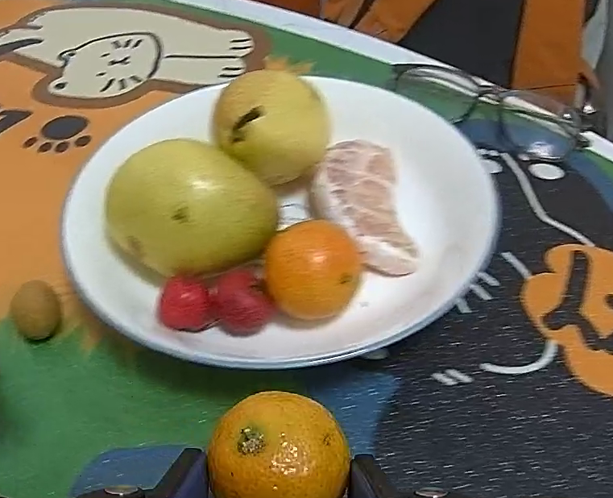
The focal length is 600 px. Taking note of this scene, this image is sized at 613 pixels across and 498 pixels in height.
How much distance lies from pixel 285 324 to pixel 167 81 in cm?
26.0

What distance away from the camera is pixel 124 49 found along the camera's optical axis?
0.489 metres

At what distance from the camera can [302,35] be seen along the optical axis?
0.489m

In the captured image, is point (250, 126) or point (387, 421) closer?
point (387, 421)

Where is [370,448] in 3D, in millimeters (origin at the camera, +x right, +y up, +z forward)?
(26, -78, 228)

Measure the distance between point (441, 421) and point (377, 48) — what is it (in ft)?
1.083

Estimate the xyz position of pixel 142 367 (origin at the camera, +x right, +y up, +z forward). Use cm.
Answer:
(-7.3, -5.2, 25.7)

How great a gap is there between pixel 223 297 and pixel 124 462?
0.080 m

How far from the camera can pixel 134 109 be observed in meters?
0.414

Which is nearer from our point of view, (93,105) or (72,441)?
(72,441)

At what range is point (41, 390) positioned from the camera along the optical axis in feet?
0.814

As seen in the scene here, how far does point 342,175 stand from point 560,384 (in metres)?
0.146

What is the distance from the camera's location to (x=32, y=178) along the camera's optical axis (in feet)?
1.188

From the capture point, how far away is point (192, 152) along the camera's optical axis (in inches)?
10.12

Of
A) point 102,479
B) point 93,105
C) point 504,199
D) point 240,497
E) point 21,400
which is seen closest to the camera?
point 240,497

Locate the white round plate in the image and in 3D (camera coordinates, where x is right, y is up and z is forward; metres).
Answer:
[452,238], at (0.068, 0.005, 0.274)

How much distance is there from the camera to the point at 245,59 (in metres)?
0.461

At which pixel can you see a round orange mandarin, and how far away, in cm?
(278, 463), 12.6 cm

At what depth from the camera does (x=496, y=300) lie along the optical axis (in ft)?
0.919
